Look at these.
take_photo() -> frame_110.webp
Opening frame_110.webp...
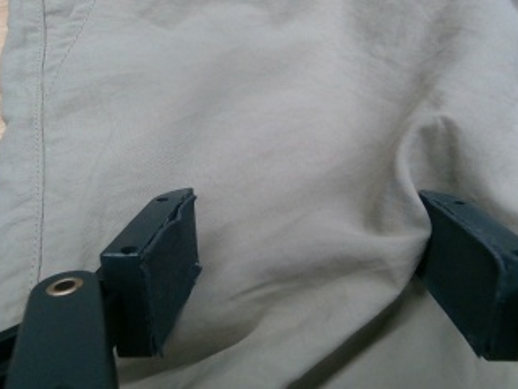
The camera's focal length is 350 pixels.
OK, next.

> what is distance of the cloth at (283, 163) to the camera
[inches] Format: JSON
{"answer_in": 4.2}
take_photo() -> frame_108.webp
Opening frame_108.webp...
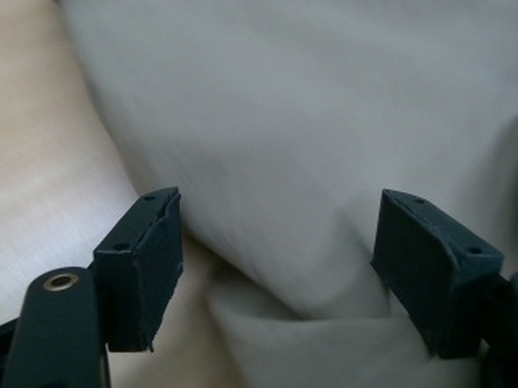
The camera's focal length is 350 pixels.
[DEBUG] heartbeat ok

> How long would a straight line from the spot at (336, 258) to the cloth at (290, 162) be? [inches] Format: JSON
{"answer_in": 1.8}
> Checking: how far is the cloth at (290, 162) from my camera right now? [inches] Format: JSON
{"answer_in": 5.9}
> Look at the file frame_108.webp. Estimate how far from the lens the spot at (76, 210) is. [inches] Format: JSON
{"answer_in": 5.4}
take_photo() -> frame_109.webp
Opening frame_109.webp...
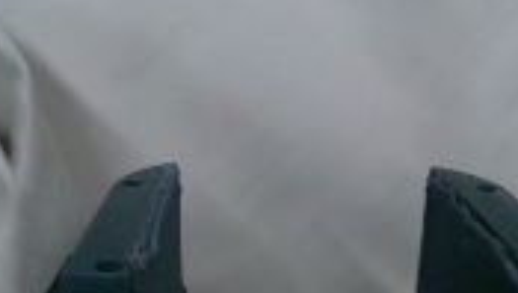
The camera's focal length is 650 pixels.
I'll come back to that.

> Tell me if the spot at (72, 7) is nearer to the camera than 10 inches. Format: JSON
{"answer": true}
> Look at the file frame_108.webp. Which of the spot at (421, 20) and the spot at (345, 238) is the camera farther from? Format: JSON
{"answer": "spot at (421, 20)"}
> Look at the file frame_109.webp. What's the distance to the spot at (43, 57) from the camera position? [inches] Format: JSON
{"answer_in": 5.6}
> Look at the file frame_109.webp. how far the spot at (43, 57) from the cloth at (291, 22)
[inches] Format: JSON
{"answer_in": 2.2}
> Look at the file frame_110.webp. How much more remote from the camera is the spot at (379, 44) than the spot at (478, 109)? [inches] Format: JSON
{"answer_in": 1.2}
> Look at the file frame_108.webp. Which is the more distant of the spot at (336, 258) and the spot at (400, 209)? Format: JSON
{"answer": "spot at (336, 258)"}
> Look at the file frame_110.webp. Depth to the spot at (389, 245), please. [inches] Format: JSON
{"answer_in": 3.5}
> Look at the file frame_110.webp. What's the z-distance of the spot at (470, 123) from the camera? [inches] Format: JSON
{"answer_in": 4.3}
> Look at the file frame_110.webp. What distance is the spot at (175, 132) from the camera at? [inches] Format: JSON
{"answer_in": 4.7}
